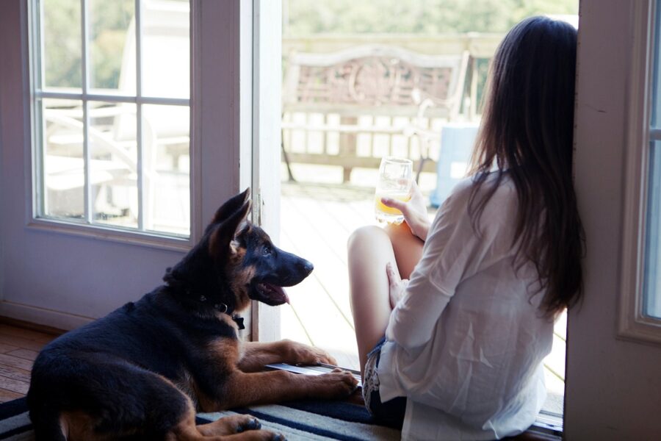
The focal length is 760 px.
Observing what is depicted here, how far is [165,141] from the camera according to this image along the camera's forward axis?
9.34 feet

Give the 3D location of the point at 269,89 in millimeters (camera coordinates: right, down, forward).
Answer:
(-224, -478, 2760)

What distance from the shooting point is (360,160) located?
6.98 m

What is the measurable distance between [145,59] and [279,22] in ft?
1.70

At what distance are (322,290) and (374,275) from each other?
1.64 metres

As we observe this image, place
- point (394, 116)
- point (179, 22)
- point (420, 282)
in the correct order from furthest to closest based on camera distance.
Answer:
point (394, 116) → point (179, 22) → point (420, 282)

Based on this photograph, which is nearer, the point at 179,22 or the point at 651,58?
the point at 651,58

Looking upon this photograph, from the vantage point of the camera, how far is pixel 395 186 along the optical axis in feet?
7.38

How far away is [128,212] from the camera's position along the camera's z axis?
2.99 m

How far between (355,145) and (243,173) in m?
4.46

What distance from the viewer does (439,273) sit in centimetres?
182

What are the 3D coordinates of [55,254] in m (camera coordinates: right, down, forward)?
(-1.15, 0.14, 3.15)

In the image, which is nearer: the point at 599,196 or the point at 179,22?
the point at 599,196

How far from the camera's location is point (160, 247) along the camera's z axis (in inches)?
114

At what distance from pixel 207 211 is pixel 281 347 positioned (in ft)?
1.86

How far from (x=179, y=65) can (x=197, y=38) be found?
0.48 ft

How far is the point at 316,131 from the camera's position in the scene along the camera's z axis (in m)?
7.36

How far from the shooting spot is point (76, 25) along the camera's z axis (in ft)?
9.79

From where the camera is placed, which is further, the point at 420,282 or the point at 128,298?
the point at 128,298

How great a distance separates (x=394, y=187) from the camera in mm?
2252

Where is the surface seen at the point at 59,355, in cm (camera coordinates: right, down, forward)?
(-72, 36, 200)

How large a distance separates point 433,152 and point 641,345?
4658 mm

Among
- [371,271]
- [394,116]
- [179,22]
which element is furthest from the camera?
[394,116]
